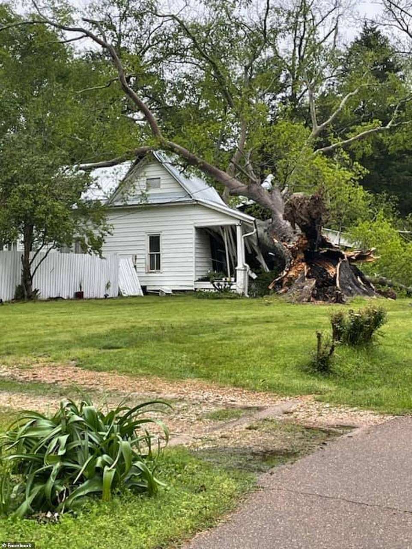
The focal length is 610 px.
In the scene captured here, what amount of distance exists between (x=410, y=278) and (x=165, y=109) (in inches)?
600

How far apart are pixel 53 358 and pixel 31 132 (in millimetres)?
14218

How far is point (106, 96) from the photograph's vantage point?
2692 centimetres

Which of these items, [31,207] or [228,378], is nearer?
[228,378]

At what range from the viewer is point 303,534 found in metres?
3.53

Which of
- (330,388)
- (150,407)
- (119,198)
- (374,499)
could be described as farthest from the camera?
(119,198)

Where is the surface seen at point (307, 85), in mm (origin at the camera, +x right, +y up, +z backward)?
(4950, 9240, -29828)

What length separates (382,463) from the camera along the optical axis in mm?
4945

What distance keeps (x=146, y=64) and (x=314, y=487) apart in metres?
24.4

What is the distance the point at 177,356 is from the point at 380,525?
6278mm

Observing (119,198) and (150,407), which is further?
(119,198)

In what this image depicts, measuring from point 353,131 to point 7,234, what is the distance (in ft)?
76.3

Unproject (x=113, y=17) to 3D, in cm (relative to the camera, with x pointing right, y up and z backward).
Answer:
(-414, 1154, -2739)

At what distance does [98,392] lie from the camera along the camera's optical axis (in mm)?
7668

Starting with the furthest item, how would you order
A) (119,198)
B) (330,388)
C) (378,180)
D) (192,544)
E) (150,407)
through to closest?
(378,180) → (119,198) → (330,388) → (150,407) → (192,544)

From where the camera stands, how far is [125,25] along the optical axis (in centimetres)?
2784

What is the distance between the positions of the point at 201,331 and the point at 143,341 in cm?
154

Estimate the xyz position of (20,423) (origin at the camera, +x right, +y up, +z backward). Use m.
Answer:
(-1.76, -1.41, -5.79)

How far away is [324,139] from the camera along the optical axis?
34.6 m

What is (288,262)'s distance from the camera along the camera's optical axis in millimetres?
20875

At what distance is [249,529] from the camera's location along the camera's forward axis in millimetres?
3602

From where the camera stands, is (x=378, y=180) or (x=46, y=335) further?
(x=378, y=180)

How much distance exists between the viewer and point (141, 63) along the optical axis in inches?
1014
